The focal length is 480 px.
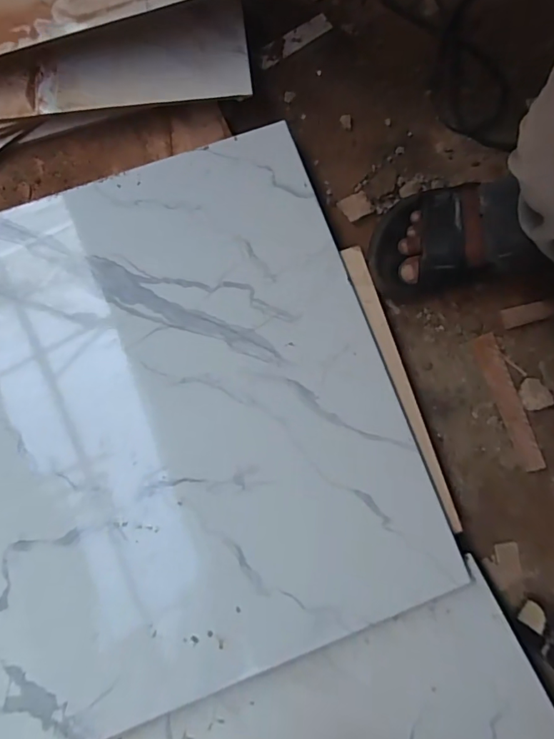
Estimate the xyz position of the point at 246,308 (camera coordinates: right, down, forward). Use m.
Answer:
(-0.032, -0.073, 0.506)

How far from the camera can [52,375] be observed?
50.4 cm

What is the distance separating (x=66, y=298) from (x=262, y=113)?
32.2cm

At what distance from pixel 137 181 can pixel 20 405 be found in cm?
25.9

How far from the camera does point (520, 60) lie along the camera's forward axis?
51.6 cm

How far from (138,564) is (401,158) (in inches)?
20.24

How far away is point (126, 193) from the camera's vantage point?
1.635 feet

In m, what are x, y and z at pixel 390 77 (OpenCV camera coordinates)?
(0.145, -0.373, 0.542)

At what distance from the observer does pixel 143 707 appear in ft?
1.689

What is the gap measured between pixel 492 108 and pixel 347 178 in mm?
199

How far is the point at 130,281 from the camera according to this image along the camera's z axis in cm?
50.0

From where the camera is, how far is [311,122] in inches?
21.62

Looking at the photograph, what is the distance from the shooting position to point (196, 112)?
1.727ft

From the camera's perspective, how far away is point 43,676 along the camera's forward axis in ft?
1.691

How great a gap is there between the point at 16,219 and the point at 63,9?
0.228 m

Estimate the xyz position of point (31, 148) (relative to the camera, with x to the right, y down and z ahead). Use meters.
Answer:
(-0.298, -0.269, 0.524)

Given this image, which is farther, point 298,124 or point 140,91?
point 298,124

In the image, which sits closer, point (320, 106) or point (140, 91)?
point (140, 91)

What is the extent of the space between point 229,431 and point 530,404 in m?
0.322

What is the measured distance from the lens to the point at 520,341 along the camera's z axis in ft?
1.825

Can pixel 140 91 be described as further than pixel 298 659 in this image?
No
